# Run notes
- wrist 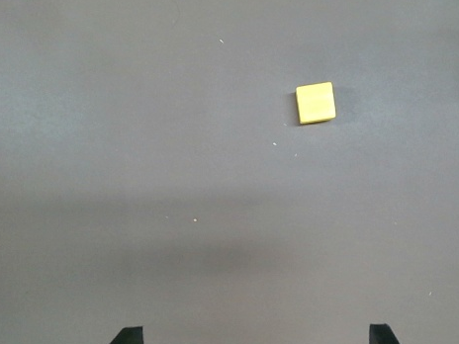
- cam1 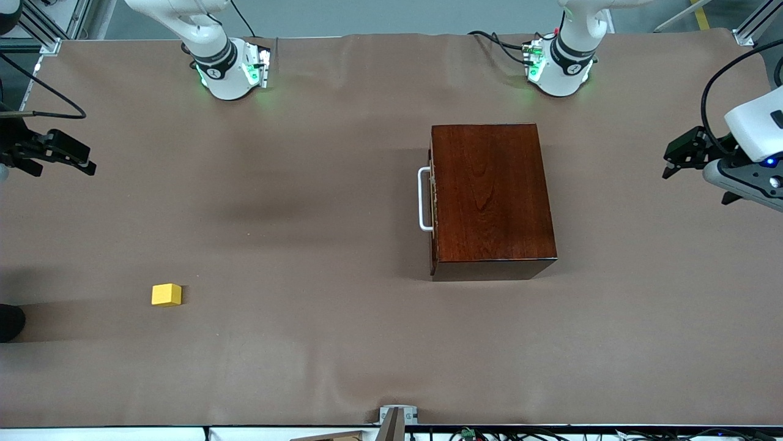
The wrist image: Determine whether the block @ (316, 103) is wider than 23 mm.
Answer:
Yes.
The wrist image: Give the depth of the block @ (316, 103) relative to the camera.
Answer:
536 mm.
